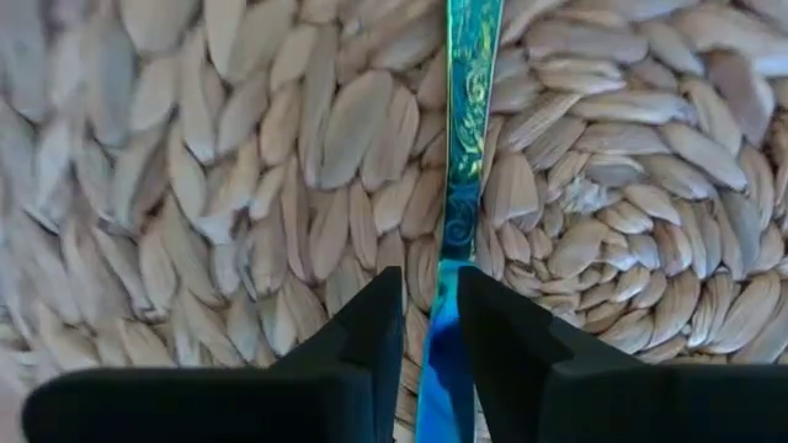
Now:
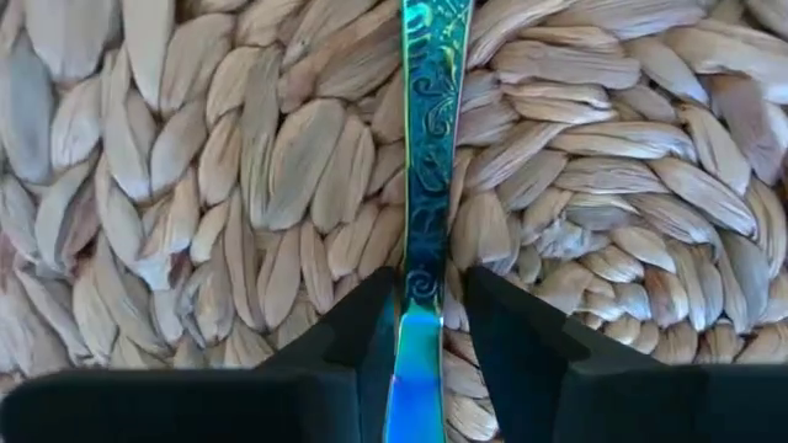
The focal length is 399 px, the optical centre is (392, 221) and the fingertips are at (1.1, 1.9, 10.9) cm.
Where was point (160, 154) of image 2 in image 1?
[228, 120]
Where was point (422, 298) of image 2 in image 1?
[458, 246]
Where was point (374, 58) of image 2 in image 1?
[421, 35]
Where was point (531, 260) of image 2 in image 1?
[554, 216]
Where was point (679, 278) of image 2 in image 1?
[683, 231]
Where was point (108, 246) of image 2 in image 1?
[176, 205]
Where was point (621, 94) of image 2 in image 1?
[631, 67]
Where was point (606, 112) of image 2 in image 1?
[618, 83]
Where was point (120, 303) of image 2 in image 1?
[183, 257]
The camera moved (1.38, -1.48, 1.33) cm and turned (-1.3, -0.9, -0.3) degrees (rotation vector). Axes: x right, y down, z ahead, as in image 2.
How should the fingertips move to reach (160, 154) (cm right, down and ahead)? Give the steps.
Same point in image 1: (228, 120)
Lens distortion: small
Without the rotation = (228, 120) rotated by (1.3, 0.9, 0.3) degrees = (235, 110)
Shift in x = 235 - 160 = 75 px
Pixels from centre = 235 - 392 = -157 px
Depth = (focal length * move right - pixels from centre * move ahead) / shift = (399 * 1.38 - (-157) * 1.33) / 75 = (550.62 - (-208.81)) / 75 = 759.43 / 75 = 10.1 cm
Right of the camera = (x - centre x) * depth / focal length = (160 - 392) * 10.1 / 399 = -5.9 cm
Down from the camera = (y - centre y) * depth / focal length = (154 - 221) * 10.1 / 399 = -1.7 cm
Offset = (right, down, depth) - fingertips = (-5.9, -1.7, 10.1) - (1.1, 1.9, 10.9) = (-7.0, -3.6, -0.8) cm
If I closed now, would that point be between the fingertips? no
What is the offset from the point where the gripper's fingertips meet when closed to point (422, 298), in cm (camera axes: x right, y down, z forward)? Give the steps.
Same point in image 1: (458, 246)
Lens distortion: small
Without the rotation = (458, 246) rotated by (1.3, 0.9, 0.3) degrees = (464, 237)
Shift in y = 237 - 298 = -61 px
Pixels from centre = 237 - 221 = 16 px
Depth = (focal length * move down - pixels from centre * move ahead) / shift = (399 * (-1.48) - 16 * 1.33) / (-61) = (-590.52 - 21.28) / (-61) = -611.8 / (-61) = 10.0 cm
Right of the camera = (x - centre x) * depth / focal length = (422 - 392) * 10.0 / 399 = 0.8 cm
Down from the camera = (y - centre y) * depth / focal length = (298 - 221) * 10.0 / 399 = 1.9 cm
Offset = (right, down, depth) - fingertips = (0.8, 1.9, 10.0) - (1.1, 1.9, 10.9) = (-0.3, 0.0, -0.9) cm
If I closed now, would that point be between the fingertips? yes
